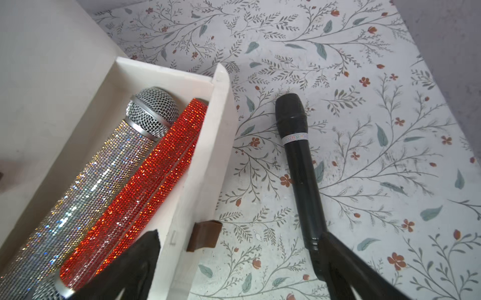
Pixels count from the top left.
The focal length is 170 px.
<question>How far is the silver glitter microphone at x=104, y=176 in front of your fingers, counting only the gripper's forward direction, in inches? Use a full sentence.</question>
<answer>Ignoring sideways offset, the silver glitter microphone at x=104, y=176 is ahead of the fingertips along the approach axis by 2.6 in.</answer>
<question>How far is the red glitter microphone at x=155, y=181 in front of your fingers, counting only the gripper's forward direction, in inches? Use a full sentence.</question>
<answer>Ignoring sideways offset, the red glitter microphone at x=155, y=181 is ahead of the fingertips along the approach axis by 2.7 in.</answer>
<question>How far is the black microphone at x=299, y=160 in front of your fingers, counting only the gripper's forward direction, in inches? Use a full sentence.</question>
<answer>Ignoring sideways offset, the black microphone at x=299, y=160 is ahead of the fingertips along the approach axis by 5.5 in.</answer>
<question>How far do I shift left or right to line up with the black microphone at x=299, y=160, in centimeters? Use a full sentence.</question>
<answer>The horizontal offset in the image from the tool tip to the black microphone at x=299, y=160 is 8.4 cm to the right.</answer>
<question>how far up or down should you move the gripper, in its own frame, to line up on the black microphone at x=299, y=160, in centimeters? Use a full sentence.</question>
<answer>In the gripper's frame, the vertical correction needed to align with the black microphone at x=299, y=160 is 3.3 cm down.</answer>
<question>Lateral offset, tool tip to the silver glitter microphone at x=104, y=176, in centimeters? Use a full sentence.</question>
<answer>The TCP must translate sideways to align with the silver glitter microphone at x=104, y=176, by 12.8 cm to the left.</answer>
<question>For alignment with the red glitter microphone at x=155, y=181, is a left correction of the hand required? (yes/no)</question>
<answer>Yes.</answer>
